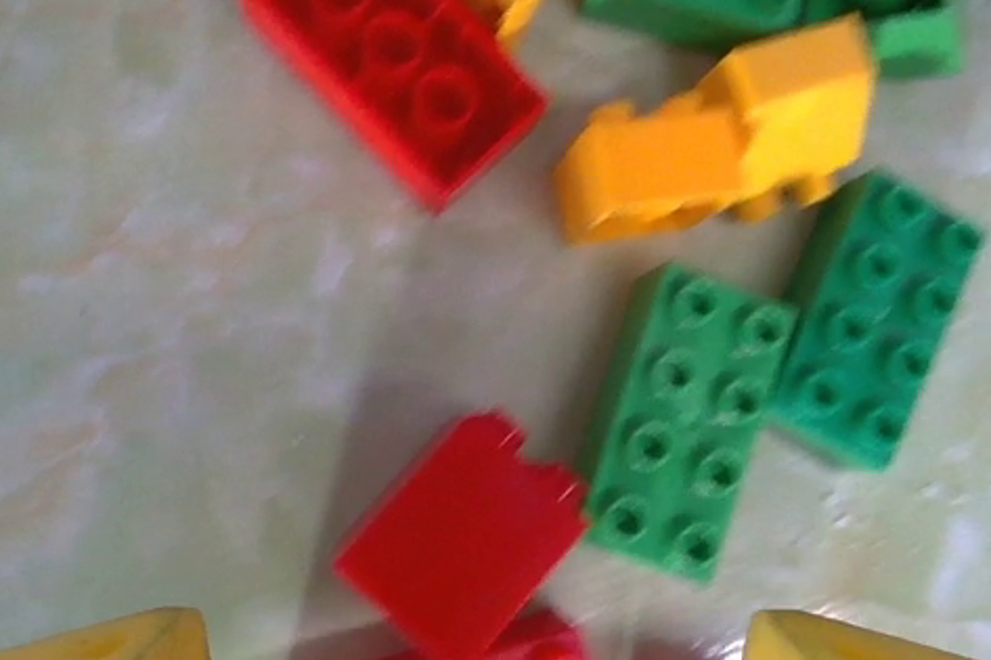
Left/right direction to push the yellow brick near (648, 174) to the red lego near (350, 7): left.
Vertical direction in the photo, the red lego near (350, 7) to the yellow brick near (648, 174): down.
